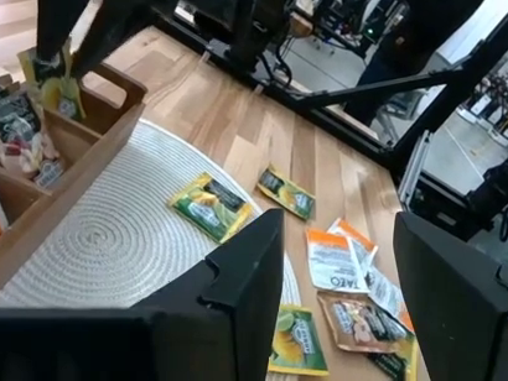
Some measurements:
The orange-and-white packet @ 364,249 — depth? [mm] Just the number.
507

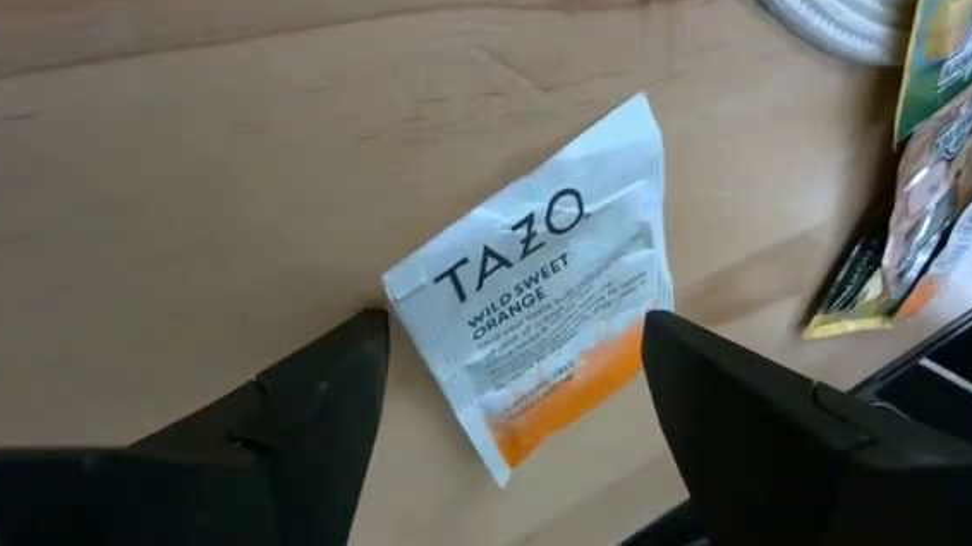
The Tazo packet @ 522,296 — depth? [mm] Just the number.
122

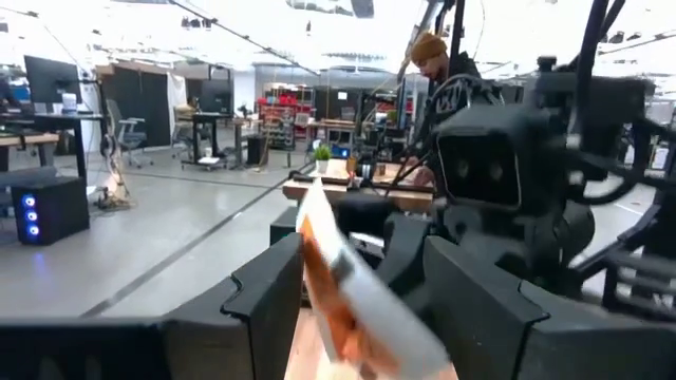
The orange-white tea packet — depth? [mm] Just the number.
89

